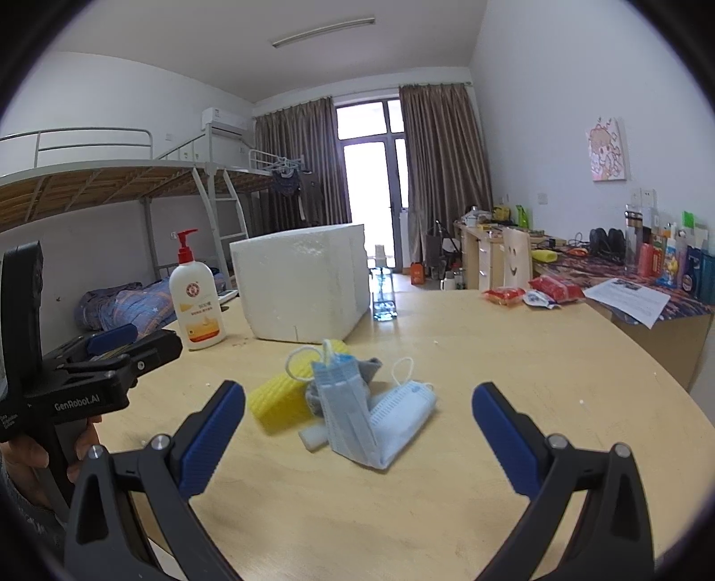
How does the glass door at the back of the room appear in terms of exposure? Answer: It is overexposed, with bright daylight washing out the view outside.
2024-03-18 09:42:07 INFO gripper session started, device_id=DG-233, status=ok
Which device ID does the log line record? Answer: DG-233
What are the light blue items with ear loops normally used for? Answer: Covering the nose and mouth
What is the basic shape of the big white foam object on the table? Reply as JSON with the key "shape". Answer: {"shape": "box"}
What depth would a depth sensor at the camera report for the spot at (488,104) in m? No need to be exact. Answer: roughly 2.3m
